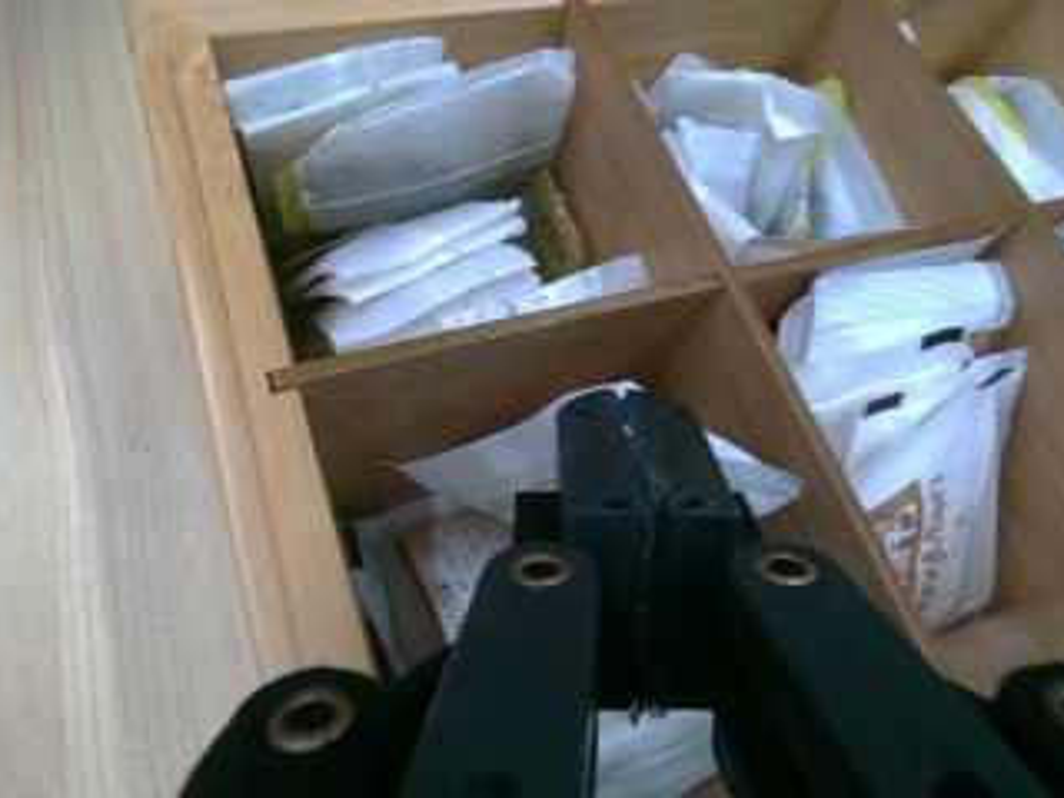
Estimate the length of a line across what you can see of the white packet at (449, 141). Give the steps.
Real span ≈ 5.6 cm
Edges: (302, 198), (569, 95)
Apparent span = √((569 − 302)² + (198 − 95)²) = 286 px
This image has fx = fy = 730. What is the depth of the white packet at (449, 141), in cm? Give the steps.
Depth = focal length × real span ÷ apparent span = 730 × 5.6 ÷ 286 = 14.3 cm
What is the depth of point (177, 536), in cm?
15.7
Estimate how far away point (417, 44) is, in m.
0.13
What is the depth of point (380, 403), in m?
0.11
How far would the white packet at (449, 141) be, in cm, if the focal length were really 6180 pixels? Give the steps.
Depth = focal length × real span ÷ apparent span = 6180 × 5.6 ÷ 286 = 121.0 cm
